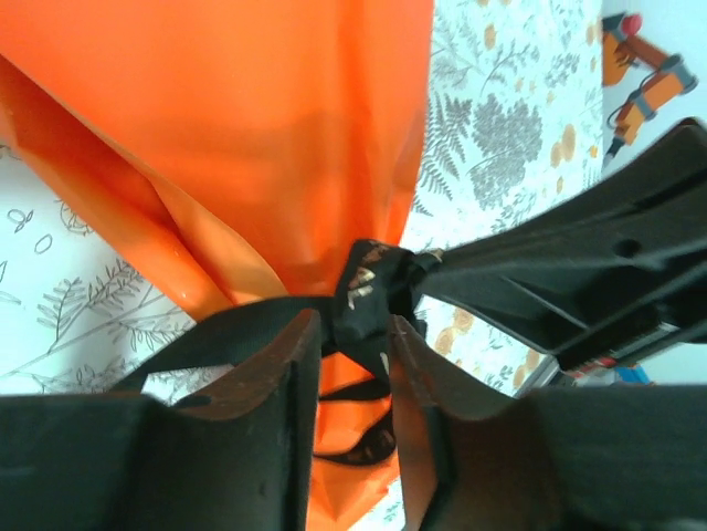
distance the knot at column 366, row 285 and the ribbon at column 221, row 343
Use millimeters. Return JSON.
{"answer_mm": 63}
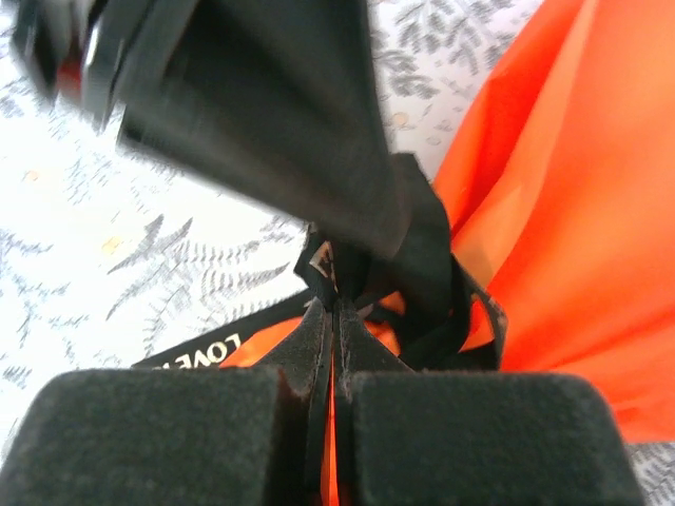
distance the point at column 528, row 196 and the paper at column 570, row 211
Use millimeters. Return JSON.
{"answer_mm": 26}
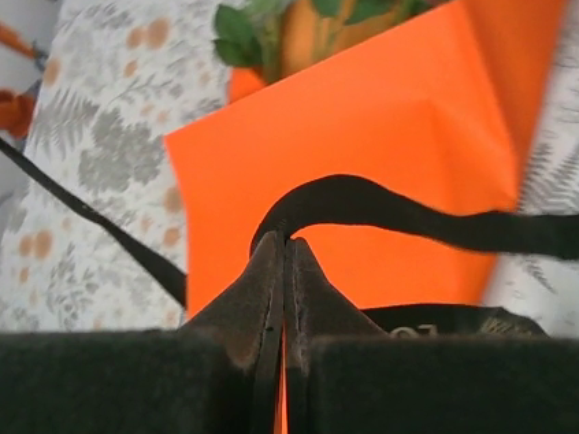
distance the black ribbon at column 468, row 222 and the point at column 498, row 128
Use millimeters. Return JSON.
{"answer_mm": 65}
